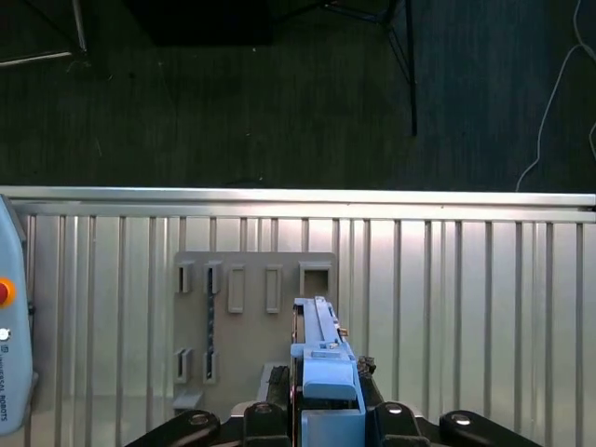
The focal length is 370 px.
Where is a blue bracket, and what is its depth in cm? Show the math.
Pixel: (330, 363)
Edge pixels: (302, 375), (357, 369)
Size in pixels = √((357 − 302)² + (375 − 369)²) = 55 px
Physical size ≈ 2.0 cm
Depth = focal length × physical size ÷ size in pixels = 370 × 2.0 ÷ 55 = 13.5 cm
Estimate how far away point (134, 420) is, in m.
0.47
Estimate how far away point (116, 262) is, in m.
0.47
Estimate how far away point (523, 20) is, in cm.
132.1
